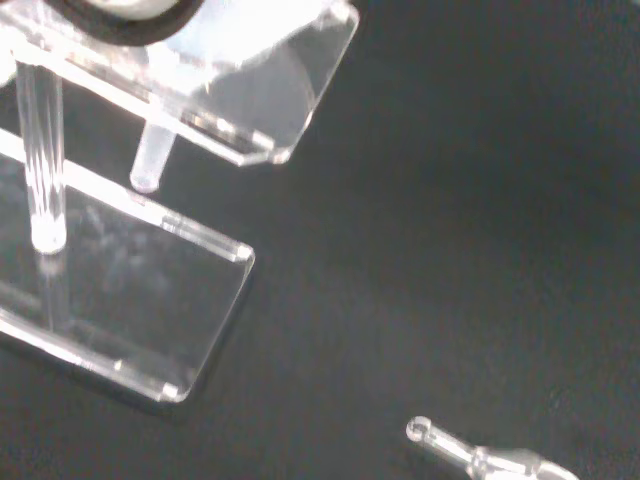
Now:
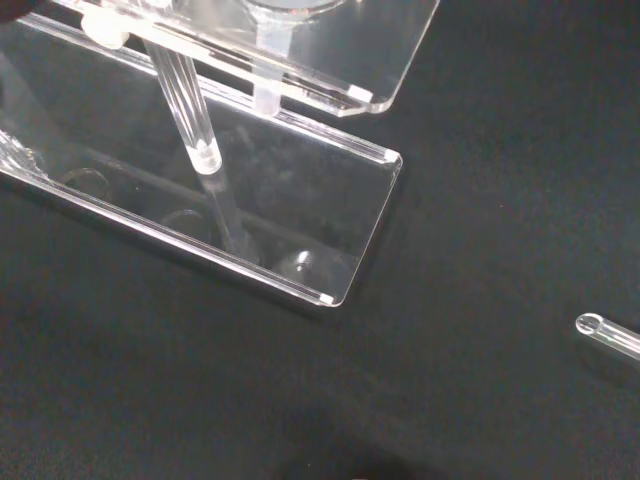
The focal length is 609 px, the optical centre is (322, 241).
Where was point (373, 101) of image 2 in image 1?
[275, 148]
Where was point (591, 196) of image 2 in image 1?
[420, 309]
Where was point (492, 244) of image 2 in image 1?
[336, 346]
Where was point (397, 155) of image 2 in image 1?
[250, 252]
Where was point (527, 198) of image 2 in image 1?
[367, 306]
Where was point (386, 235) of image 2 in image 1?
[235, 330]
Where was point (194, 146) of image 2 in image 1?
[40, 216]
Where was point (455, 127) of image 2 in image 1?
[305, 236]
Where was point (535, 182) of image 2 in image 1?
[374, 292]
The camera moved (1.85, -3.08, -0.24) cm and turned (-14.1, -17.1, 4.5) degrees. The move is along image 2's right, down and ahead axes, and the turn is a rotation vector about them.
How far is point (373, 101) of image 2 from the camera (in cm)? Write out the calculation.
In image 1: (275, 148)
Lens distortion: small
Corrected for the turn = (275, 148) rotated by (14.1, 17.1, -4.5) degrees = (449, -23)
Parallax in y = -23 - 101 = -124 px
Pixels from centre = -23 - 241 = -264 px
Depth = (focal length * move down - pixels from centre * move ahead) / parallax = (609 * (-3.08) - (-264) * (-0.24)) / (-124) = (-1875.72 - 63.36) / (-124) = -1939.08 / (-124) = 15.6 cm
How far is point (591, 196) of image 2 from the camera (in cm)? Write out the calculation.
In image 1: (420, 309)
Lens distortion: small
Corrected for the turn = (420, 309) rotated by (14.1, 17.1, -4.5) degrees = (623, 140)
Parallax in y = 140 - 196 = -56 px
Pixels from centre = 140 - 241 = -101 px
Depth = (focal length * move down - pixels from centre * move ahead) / parallax = (609 * (-3.08) - (-101) * (-0.24)) / (-56) = (-1875.72 - 24.24) / (-56) = -1899.96 / (-56) = 33.9 cm
